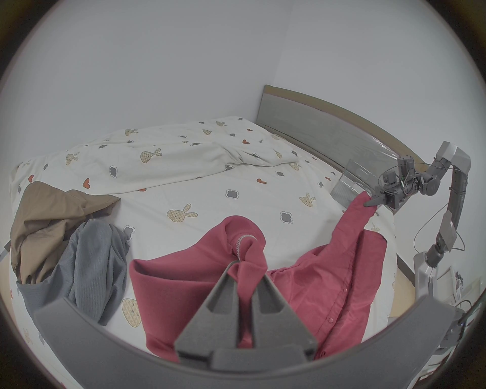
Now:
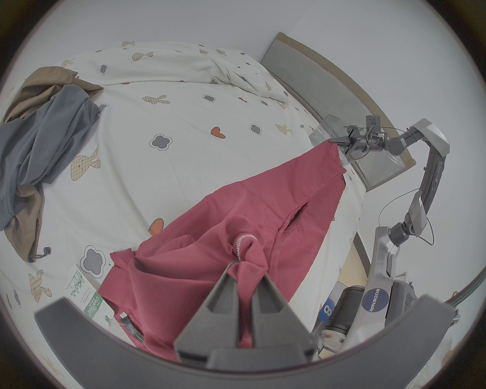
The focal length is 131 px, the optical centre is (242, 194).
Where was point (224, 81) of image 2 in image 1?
[237, 163]
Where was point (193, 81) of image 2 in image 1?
[209, 173]
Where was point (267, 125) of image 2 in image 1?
[293, 204]
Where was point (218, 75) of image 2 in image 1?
[231, 160]
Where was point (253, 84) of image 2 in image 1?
[264, 158]
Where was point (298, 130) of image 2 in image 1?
[319, 192]
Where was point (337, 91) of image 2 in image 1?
[338, 128]
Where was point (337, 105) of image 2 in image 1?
[342, 142]
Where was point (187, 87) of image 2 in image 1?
[207, 185]
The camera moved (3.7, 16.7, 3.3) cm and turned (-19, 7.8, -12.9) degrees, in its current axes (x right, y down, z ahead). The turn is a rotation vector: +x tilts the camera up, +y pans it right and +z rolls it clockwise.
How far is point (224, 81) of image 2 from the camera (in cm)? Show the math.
Same point in image 1: (237, 163)
Lens distortion: too large to triangulate
Depth by eye ≈ 46.3 cm
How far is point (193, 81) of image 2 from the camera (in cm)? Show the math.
Same point in image 1: (209, 173)
Lens distortion: too large to triangulate
Depth by eye ≈ 38.5 cm
